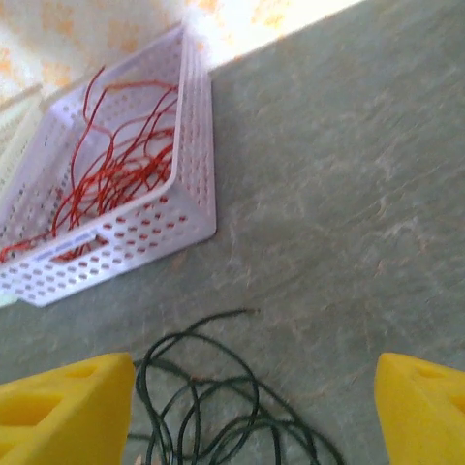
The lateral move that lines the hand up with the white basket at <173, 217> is 2.8 inches left.
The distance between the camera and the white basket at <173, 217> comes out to 13.0 inches.
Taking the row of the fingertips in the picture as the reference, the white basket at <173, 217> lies above it.
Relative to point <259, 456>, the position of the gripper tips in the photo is higher.
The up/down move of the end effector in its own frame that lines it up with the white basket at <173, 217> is 2.5 inches down.
